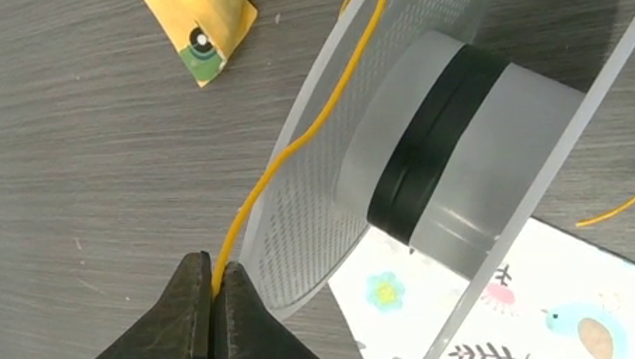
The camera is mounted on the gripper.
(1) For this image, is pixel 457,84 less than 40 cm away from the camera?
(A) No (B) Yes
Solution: (B) Yes
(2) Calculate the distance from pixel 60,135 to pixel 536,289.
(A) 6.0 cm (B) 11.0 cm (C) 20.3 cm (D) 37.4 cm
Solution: (D) 37.4 cm
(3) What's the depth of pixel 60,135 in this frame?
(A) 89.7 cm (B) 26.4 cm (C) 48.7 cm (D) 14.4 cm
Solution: (C) 48.7 cm
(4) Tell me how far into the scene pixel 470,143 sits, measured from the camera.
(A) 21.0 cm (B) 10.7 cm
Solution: (A) 21.0 cm
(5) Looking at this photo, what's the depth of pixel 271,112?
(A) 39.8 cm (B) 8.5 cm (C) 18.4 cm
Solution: (A) 39.8 cm
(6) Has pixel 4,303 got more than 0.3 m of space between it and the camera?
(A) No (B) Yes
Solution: (B) Yes
